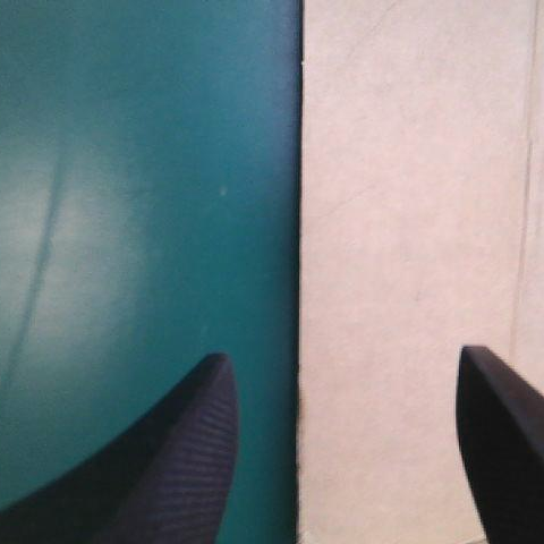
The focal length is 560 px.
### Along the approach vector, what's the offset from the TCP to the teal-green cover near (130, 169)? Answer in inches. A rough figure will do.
Estimated 5 inches.

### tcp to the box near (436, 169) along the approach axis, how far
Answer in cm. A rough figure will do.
Around 14 centimetres to go.

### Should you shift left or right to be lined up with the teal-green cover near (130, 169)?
Left, as far as I can tell.

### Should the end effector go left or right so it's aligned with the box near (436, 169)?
From what I can see, right.

